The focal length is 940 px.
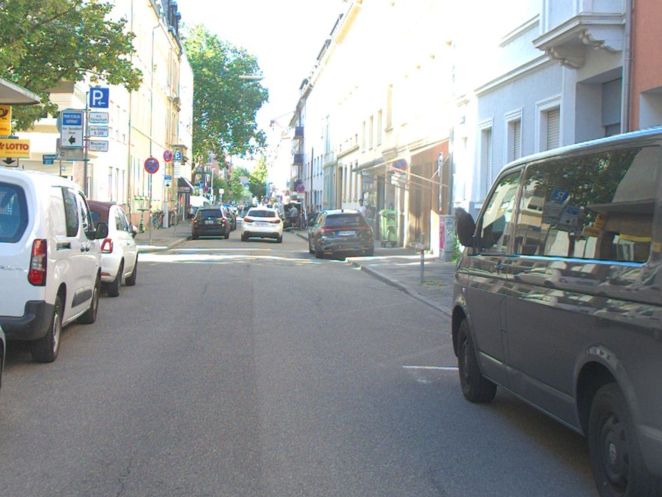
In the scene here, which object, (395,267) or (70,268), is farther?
(395,267)

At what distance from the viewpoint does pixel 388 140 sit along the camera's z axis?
39027 mm

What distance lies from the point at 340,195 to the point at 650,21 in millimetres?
47631

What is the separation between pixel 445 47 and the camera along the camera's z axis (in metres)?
28.8

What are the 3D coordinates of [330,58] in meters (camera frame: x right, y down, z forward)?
(-0.06, -13.42, 69.29)

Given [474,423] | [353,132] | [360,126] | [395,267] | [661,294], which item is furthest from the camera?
[353,132]

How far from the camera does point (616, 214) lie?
16.6 ft

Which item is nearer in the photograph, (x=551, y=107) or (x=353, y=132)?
(x=551, y=107)

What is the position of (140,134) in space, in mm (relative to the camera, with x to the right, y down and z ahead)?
(-10011, -5683, 48758)

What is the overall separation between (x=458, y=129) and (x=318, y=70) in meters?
50.8

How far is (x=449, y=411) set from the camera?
7.43 meters

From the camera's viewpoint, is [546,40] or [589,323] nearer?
[589,323]

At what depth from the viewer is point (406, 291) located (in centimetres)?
1834

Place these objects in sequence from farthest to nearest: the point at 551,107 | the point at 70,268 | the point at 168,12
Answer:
the point at 168,12
the point at 551,107
the point at 70,268

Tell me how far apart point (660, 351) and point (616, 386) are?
58 cm

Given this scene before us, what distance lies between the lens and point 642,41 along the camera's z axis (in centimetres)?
1415

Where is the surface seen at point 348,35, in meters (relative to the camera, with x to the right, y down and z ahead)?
(1.05, -12.36, 57.10)

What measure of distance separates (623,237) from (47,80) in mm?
27914

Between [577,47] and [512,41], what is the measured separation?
497cm

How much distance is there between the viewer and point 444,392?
817cm

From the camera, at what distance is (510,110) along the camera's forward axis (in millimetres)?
21558

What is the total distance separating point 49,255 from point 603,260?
5.28m

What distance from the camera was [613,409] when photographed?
513 centimetres
